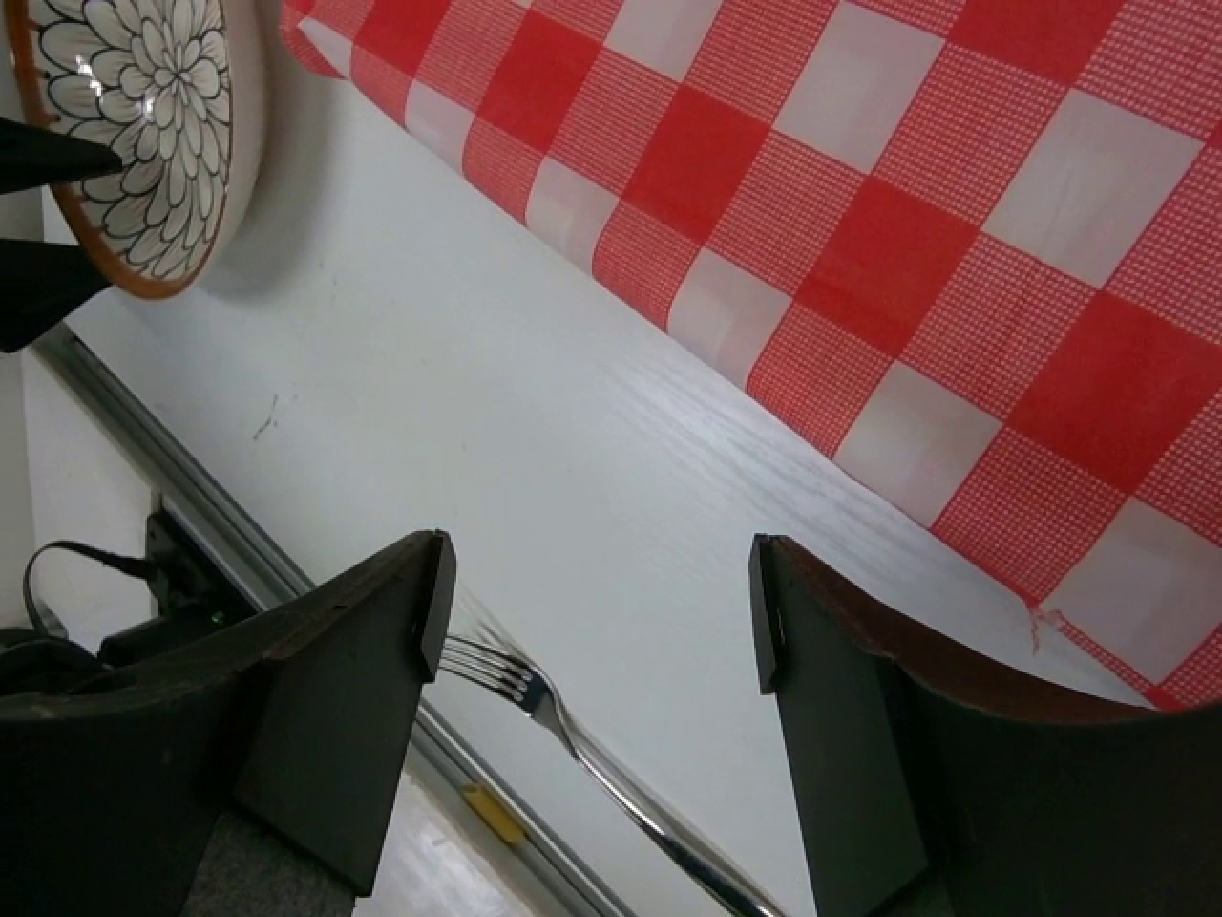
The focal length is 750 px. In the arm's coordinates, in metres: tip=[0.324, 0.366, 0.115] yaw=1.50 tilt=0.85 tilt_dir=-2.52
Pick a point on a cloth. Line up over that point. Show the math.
Cloth: at (927, 218)
Where the gripper would land: (795, 453)
Gap right in the picture: about 0.037 m
Gap up in the picture: about 0.065 m
Picture right, in the arm's axes = (cos(yaw), sin(yaw)) = (cos(1.50), sin(1.50)) = (0.071, 0.997)
Picture up, in the arm's axes = (-sin(yaw), cos(yaw)) = (-0.997, 0.071)
Move = gap right * picture right + gap up * picture up = 0.037 * (0.071, 0.997) + 0.065 * (-0.997, 0.071) = (-0.062, 0.042) m
New position = tip + move = (0.324, 0.366) + (-0.062, 0.042) = (0.262, 0.408) m
Distance to move = sqrt((-0.062)^2 + 0.042^2) = 0.075 m
Lined up before moving (within 0.02 m)? 0.075 >= 0.02, so no
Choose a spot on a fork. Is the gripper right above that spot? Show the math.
Fork: at (489, 663)
Where the gripper would land: (795, 453)
Gap right in the picture: about -0.139 m
Gap up in the picture: about -0.118 m
Picture right, in the arm's axes = (cos(yaw), sin(yaw)) = (cos(1.50), sin(1.50)) = (0.071, 0.997)
Picture up, in the arm's axes = (-sin(yaw), cos(yaw)) = (-0.997, 0.071)
Move = gap right * picture right + gap up * picture up = -0.139 * (0.071, 0.997) + (-0.118) * (-0.997, 0.071) = (0.108, -0.147) m
New position = tip + move = (0.324, 0.366) + (0.108, -0.147) = (0.432, 0.219) m
Distance to move = sqrt(0.108^2 + (-0.147)^2) = 0.182 m
Lined up (within 0.02 m)? 0.182 >= 0.02, so no
